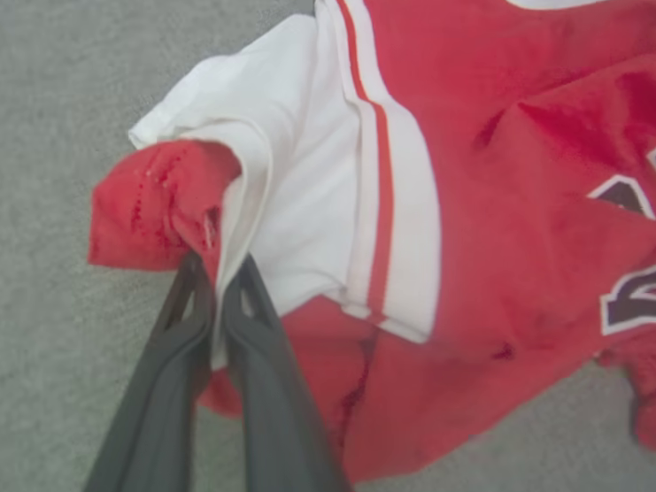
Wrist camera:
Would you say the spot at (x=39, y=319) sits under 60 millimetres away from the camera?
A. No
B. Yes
A. No

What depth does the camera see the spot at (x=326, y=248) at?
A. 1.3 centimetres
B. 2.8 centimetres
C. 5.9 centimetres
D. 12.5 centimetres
D. 12.5 centimetres

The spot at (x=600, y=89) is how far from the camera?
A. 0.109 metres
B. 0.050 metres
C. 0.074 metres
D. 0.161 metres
D. 0.161 metres

